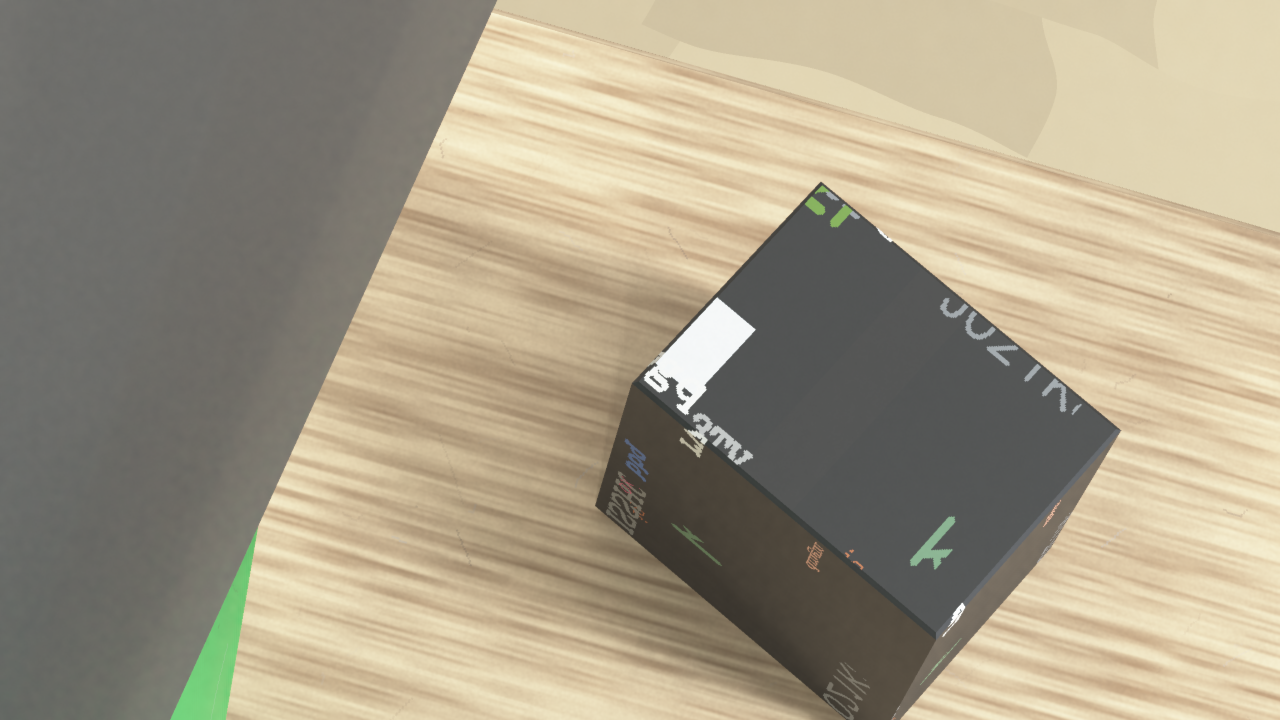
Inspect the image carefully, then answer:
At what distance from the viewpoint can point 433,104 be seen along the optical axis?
16.07 inches

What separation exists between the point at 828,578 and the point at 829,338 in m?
0.042

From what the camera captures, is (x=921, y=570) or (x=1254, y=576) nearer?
(x=921, y=570)

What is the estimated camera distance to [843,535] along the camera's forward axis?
32.19 inches

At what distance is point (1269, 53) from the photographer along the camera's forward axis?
1722 mm

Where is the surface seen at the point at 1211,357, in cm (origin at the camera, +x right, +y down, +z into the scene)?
(11.0, 0.0, 91.1)

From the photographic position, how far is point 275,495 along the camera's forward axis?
2.894 ft

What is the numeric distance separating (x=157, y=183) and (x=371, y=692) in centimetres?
49.0

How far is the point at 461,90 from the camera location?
914 millimetres

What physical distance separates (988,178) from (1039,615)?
88 mm

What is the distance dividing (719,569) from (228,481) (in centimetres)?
38.4

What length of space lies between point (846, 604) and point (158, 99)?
471mm

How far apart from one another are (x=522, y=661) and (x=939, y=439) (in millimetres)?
99

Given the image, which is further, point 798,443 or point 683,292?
point 683,292

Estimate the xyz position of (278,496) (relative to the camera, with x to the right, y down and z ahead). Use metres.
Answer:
(-0.067, 0.025, 0.882)

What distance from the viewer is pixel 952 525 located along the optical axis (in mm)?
820

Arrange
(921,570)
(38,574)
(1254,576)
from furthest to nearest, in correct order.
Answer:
(1254,576), (921,570), (38,574)

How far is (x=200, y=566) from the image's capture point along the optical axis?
0.519 m

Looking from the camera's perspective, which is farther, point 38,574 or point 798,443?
point 798,443

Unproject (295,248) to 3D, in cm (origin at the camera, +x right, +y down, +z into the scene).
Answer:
(-3.0, -1.0, 41.5)

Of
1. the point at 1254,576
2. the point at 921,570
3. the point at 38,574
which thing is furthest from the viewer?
the point at 1254,576

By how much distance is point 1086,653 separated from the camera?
2.913 feet

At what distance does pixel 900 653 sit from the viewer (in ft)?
2.726
